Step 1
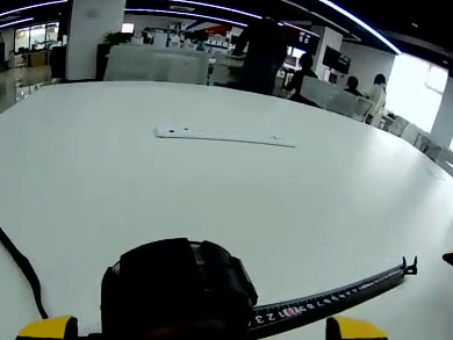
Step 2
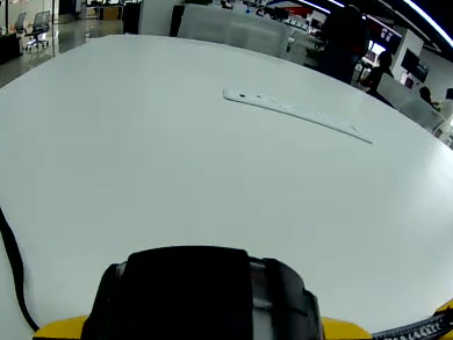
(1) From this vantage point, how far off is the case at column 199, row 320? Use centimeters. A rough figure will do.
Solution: 5
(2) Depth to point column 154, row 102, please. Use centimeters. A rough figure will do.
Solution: 31
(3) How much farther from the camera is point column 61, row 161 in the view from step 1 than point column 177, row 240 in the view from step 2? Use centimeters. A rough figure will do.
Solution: 14
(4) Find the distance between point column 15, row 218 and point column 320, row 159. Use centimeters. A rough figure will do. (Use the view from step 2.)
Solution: 33
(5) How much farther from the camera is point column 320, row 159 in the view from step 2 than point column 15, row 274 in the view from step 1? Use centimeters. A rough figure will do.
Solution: 16
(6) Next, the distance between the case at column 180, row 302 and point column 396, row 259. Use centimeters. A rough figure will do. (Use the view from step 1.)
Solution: 32
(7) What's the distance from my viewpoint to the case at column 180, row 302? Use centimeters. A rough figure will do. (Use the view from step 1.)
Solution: 9
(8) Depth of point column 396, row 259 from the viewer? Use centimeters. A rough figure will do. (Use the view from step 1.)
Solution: 26
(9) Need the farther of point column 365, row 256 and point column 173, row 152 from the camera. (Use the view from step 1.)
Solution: point column 173, row 152
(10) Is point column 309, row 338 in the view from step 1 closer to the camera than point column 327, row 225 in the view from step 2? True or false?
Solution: true
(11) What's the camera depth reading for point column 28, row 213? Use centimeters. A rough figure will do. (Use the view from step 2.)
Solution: 14
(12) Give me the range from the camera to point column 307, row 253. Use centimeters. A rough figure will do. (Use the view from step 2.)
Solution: 17
